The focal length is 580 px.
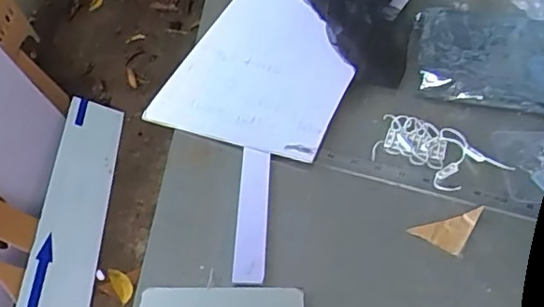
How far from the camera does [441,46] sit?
2.368ft

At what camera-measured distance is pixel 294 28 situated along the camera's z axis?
738 millimetres

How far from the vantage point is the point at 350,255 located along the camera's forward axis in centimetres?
53.5

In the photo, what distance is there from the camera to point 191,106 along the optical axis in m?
0.646

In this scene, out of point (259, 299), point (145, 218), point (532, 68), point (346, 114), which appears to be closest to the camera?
point (259, 299)

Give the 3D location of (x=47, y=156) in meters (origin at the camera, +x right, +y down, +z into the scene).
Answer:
(-0.655, 0.010, 1.676)

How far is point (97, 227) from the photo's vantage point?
160.8 cm

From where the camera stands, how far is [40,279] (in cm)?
134.3

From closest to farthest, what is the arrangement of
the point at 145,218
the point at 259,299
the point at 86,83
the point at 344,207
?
the point at 259,299, the point at 344,207, the point at 145,218, the point at 86,83

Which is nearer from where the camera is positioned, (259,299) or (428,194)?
(259,299)

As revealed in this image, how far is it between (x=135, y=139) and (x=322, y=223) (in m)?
1.189

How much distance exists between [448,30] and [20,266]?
1063 mm

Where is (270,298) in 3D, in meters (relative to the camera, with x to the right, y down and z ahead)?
(-0.001, 0.125, 0.496)

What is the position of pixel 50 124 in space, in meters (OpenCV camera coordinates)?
(-0.622, -0.083, 1.619)

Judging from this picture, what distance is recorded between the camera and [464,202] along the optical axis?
566 millimetres

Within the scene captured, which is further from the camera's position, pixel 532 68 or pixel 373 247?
pixel 532 68

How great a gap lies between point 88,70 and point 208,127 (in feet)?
4.512

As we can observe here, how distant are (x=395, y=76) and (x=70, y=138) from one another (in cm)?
120.3

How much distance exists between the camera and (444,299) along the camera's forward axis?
0.503 meters

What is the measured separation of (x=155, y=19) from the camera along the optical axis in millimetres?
2003

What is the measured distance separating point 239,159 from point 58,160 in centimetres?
117.3

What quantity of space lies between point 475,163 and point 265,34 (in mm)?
307

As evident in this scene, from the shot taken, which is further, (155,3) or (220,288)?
(155,3)
